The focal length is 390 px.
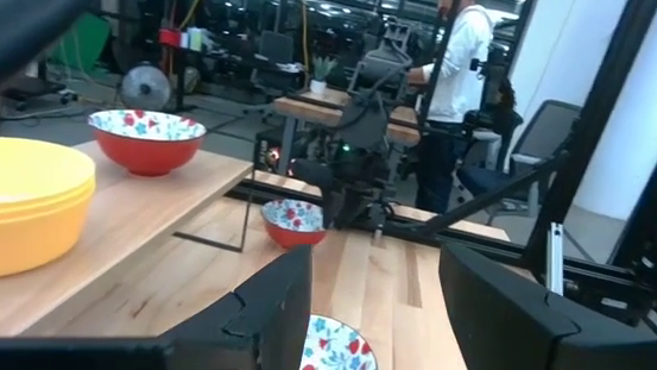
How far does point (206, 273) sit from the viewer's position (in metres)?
0.537

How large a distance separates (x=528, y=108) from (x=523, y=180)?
3.179m

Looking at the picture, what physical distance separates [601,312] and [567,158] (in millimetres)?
323

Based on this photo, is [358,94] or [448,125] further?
[448,125]

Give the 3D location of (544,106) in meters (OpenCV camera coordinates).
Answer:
(1.349, -0.490, 2.343)

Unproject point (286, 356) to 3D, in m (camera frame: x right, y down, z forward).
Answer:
(-0.008, 0.034, 0.077)

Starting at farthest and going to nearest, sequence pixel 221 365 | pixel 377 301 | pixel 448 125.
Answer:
1. pixel 448 125
2. pixel 377 301
3. pixel 221 365

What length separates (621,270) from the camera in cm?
75.7

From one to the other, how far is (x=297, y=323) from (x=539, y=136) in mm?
2613

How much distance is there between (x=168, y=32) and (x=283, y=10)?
1.282 metres

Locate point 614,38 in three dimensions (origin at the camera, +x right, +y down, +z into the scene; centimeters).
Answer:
(46.2, -23.6, 60.1)

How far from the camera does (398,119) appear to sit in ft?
6.767

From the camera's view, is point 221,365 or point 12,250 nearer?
point 221,365

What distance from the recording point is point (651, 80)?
10.274 ft

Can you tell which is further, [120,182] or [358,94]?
[358,94]

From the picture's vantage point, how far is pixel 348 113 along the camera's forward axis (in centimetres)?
53.2

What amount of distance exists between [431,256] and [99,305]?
0.531 metres

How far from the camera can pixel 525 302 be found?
6.8 cm

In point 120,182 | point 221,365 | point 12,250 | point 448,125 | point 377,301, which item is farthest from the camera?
point 448,125

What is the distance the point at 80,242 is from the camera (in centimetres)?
29.9

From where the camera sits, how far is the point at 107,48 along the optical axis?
190.97 inches

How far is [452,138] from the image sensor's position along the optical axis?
6.900 feet

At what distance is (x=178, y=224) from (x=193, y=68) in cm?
477.5
